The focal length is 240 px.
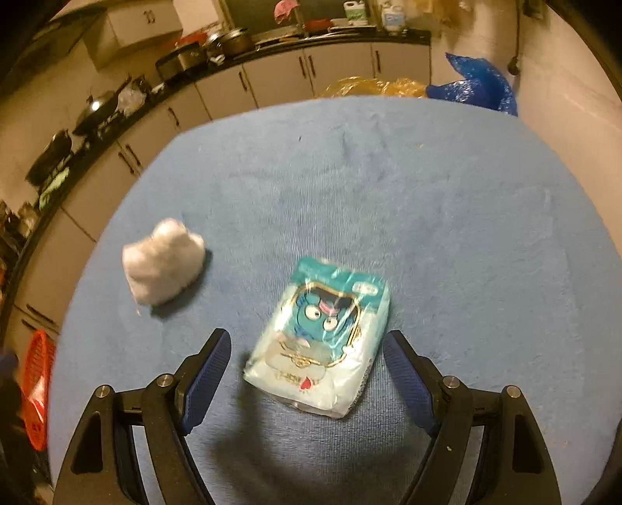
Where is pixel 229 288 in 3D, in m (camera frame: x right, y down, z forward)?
(-0.054, 0.014, 0.161)

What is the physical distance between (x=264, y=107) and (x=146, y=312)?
1.489 meters

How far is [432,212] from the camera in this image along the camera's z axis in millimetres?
163

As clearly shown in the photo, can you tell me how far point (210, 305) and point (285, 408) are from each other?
87 mm

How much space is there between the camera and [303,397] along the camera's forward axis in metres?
0.102

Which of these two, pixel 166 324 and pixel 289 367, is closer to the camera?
pixel 289 367

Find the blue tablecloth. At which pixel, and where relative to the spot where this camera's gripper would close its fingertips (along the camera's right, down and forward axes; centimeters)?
(446, 217), offset (10.7, -7.5, 2.8)

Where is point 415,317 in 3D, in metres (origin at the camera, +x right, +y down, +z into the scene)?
(0.063, 0.028, 0.125)

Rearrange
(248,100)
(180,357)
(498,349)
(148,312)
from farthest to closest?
1. (248,100)
2. (148,312)
3. (180,357)
4. (498,349)

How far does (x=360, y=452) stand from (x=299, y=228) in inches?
6.02

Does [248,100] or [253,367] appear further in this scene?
[248,100]

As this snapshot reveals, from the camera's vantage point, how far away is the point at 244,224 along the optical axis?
0.629 feet

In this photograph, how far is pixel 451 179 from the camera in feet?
0.586

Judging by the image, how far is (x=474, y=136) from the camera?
0.214 metres

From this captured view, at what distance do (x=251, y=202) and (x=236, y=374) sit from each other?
14.5cm

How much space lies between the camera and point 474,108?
0.262 meters

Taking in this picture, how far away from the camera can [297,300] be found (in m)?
0.125

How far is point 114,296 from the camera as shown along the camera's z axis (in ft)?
0.595
